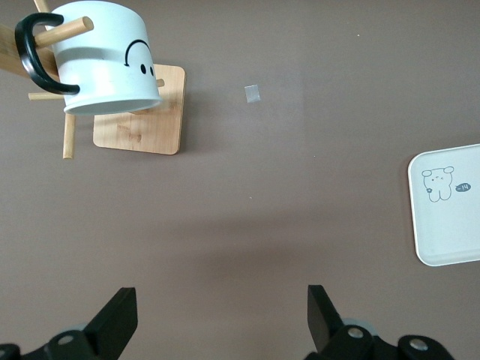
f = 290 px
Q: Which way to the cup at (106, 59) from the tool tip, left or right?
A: left
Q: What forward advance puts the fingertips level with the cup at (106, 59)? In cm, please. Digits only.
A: 10.5
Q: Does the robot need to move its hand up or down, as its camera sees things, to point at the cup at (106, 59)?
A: up
